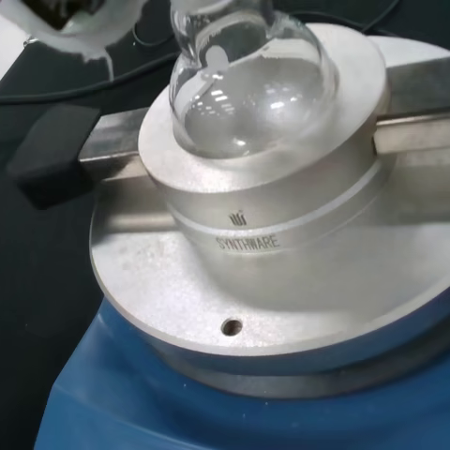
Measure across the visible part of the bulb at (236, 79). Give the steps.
Physical size ≈ 4.9 cm
Endpoints: (172, 79), (336, 79)
Size in the image = 336 − 172 = 164 px
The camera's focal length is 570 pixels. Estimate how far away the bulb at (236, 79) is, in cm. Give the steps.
Depth = focal length × physical size / size in the image = 570 × 4.9 / 164 = 17.0 cm
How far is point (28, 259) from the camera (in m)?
0.373
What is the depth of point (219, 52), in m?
0.161
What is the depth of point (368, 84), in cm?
15.8
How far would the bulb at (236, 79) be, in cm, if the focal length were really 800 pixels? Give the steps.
Depth = focal length × physical size / size in the image = 800 × 4.9 / 164 = 23.9 cm
